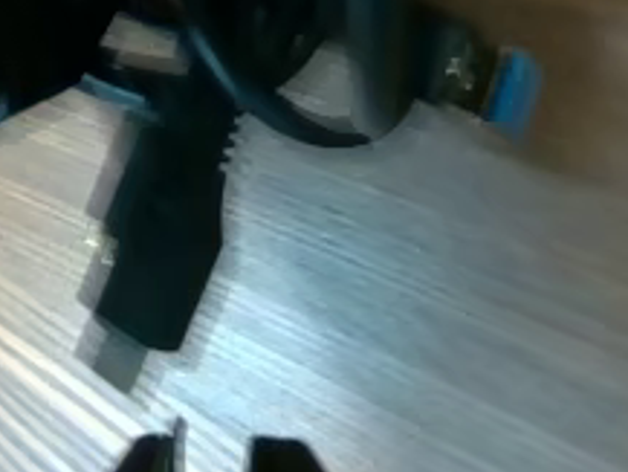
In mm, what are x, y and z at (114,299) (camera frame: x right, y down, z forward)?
(-37, 11, 171)

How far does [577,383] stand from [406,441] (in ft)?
0.137

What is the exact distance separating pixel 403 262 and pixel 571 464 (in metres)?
0.049

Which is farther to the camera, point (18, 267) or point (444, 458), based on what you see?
point (18, 267)

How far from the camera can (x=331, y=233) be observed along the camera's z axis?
206mm

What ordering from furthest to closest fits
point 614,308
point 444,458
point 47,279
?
point 47,279, point 444,458, point 614,308

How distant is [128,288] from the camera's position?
0.170m

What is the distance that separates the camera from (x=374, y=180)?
19.7cm

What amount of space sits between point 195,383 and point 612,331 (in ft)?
0.356

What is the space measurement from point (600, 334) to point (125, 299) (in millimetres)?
85

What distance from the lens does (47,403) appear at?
28.2 centimetres

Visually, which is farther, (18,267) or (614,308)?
(18,267)

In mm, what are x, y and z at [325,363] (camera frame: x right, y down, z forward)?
(2, 28, 215)

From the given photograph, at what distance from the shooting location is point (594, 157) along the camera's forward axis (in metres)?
0.169

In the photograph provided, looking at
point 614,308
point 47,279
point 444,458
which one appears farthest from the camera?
point 47,279

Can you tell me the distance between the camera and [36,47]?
14.5 centimetres

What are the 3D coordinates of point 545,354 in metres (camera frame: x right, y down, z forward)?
(0.043, 0.022, 0.183)

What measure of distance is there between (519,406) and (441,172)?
0.047 meters

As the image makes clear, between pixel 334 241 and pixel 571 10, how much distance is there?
0.071 m

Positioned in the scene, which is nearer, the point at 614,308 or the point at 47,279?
the point at 614,308

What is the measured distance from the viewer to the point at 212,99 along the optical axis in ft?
0.532

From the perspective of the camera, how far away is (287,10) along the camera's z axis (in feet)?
0.504

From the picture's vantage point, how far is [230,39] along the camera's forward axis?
0.512 ft
